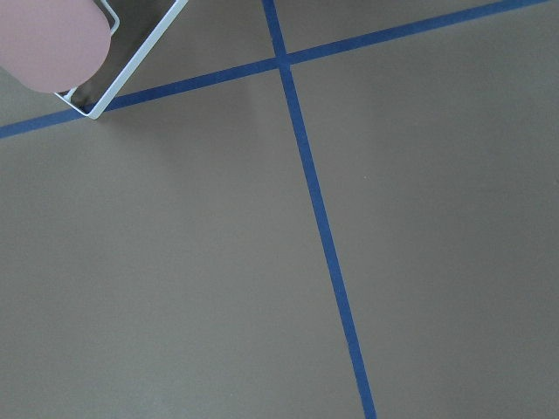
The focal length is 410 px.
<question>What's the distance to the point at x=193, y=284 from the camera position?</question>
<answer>About 0.355 m.</answer>
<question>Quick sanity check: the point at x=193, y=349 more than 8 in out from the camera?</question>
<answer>Yes.</answer>
